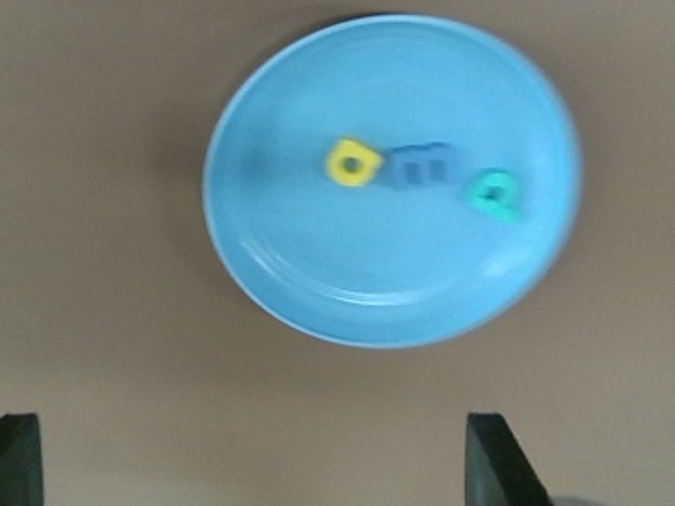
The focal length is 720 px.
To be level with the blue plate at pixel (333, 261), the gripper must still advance 0.258 metres.
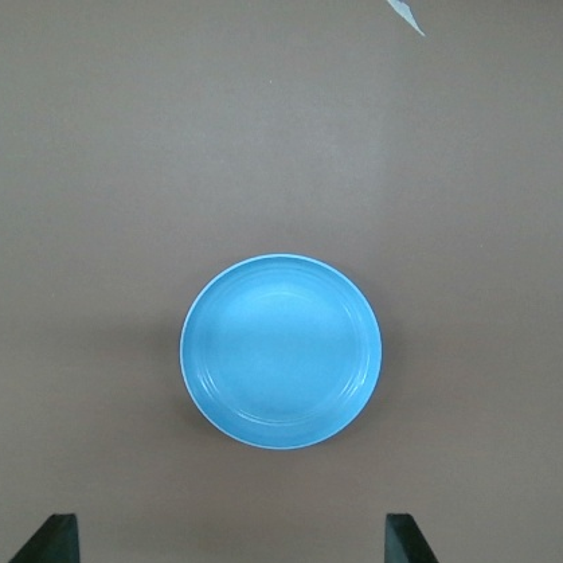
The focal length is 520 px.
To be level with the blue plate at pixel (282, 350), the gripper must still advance 0.367 metres.
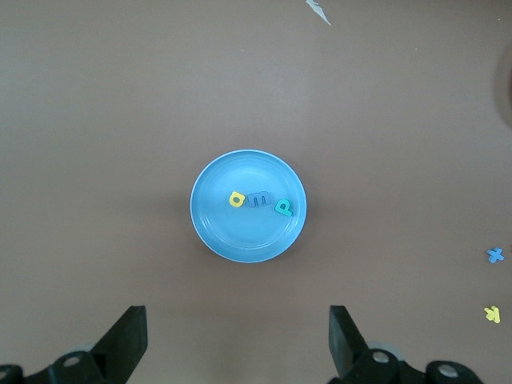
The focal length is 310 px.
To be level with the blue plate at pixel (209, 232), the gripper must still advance 0.378 metres.
